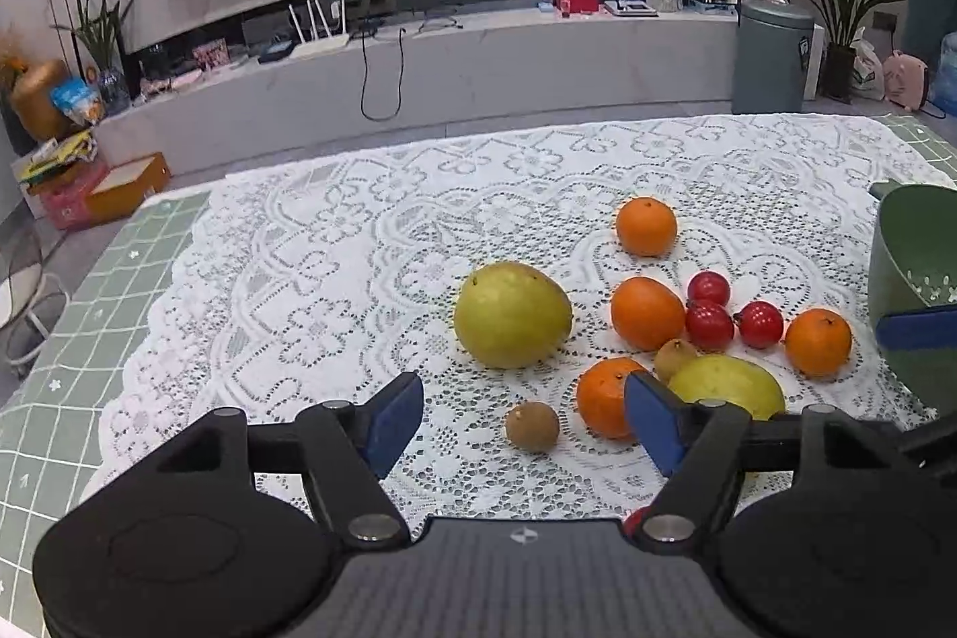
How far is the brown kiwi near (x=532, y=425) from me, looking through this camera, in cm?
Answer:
roughly 24.9 centimeters
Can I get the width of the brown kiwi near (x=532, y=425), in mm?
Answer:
roughly 29 millimeters
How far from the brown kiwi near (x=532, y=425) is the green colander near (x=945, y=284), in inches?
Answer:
roughly 14.1 inches
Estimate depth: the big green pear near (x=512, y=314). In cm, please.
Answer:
roughly 27.3 centimeters
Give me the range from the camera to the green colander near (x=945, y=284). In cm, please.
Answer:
roughly 30.9 centimeters
